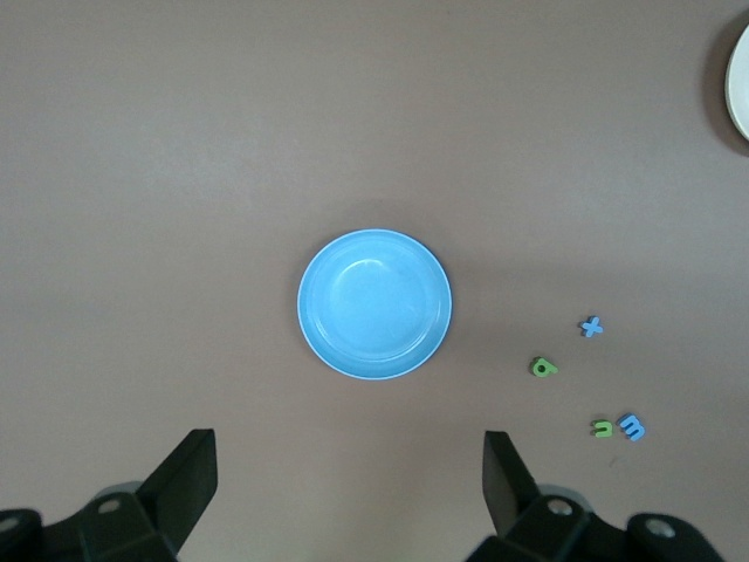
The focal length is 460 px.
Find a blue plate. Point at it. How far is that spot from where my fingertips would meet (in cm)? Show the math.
Where the fingertips would meet: at (349, 457), depth ≈ 16.4 cm
Blue plate: at (376, 301), depth ≈ 60.9 cm
Ahead = object depth - fingertip depth = 60.9 - 16.4 = 44.5 cm
Right of the fingertips ≈ 0.8 cm
Down from the fingertips ≈ -4.2 cm
Straight-line distance = sqrt(ahead^2 + right^2 + down^2) = sqrt(44.5^2 + 0.8^2 + (-4.2)^2) = 44.7 cm
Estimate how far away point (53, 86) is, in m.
0.561
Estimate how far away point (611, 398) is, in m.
0.645
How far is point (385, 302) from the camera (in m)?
0.609
